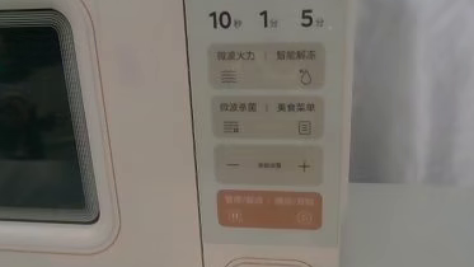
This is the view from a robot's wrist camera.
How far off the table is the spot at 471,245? 0.000m
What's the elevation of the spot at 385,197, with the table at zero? 0.000m
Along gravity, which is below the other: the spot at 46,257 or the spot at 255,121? the spot at 46,257
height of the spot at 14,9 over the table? 0.197m
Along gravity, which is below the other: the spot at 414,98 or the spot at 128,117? the spot at 414,98
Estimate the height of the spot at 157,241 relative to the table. 0.064m
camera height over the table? 0.212m
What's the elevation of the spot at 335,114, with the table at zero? 0.144m
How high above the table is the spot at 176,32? 0.185m
